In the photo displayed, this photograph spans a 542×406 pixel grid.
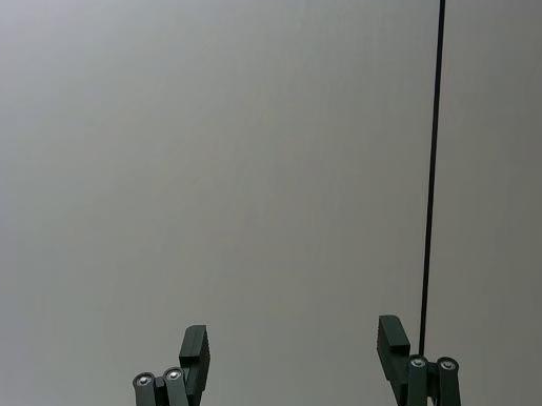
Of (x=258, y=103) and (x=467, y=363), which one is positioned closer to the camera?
(x=467, y=363)

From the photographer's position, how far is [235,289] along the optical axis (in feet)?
1.29

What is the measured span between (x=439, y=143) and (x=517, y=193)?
0.229ft

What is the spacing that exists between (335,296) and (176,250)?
0.16 m

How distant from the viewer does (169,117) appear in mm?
419

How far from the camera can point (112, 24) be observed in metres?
0.45

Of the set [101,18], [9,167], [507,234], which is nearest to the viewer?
[507,234]

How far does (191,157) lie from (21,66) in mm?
254

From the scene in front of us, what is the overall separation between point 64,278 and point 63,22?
28.5 centimetres

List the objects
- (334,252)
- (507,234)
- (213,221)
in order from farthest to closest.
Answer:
(213,221)
(334,252)
(507,234)

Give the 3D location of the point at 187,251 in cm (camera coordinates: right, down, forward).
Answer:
(-8.2, 4.8, 41.0)

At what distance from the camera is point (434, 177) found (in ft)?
1.09

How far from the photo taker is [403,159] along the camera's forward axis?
0.34 m

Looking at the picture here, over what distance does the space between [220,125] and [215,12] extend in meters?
0.11

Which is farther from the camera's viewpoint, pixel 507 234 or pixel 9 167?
pixel 9 167

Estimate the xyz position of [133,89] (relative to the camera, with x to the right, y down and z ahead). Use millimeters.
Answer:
(-142, -117, 435)

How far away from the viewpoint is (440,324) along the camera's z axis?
1.079 feet

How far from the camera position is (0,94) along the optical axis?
0.50m

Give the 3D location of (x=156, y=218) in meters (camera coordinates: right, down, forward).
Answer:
(-0.116, 0.016, 0.423)

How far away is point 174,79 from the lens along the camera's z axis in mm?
417

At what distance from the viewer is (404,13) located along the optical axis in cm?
34.2

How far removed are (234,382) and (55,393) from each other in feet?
0.74

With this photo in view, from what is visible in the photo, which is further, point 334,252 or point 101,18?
point 101,18
